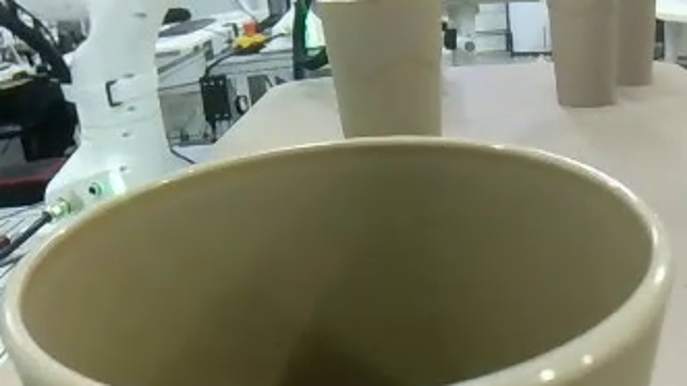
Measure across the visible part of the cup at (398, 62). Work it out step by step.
True span: about 7.6 cm
Opposite edges: (331, 62), (441, 62)
Apparent span = 441 - 331 = 110 px
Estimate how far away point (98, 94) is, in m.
0.917
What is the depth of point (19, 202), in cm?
238.9
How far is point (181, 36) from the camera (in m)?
2.812
